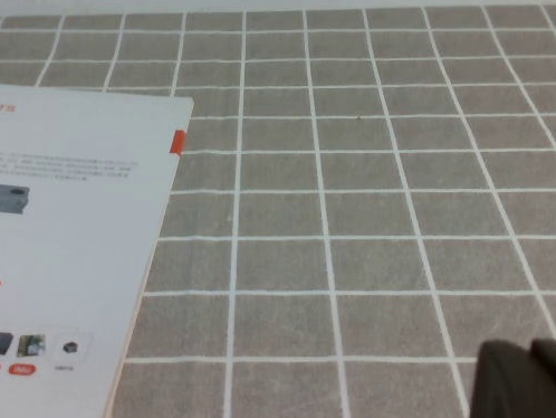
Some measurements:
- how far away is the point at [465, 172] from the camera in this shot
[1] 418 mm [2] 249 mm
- 1
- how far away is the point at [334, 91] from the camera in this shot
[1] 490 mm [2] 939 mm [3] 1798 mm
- 1
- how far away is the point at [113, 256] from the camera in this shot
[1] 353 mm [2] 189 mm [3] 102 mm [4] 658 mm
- 1
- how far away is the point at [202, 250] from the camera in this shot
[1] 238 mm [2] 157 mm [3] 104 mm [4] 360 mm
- 4
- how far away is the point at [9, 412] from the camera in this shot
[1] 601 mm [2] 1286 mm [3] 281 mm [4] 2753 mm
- 3
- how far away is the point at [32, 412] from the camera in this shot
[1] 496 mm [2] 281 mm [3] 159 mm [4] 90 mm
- 2
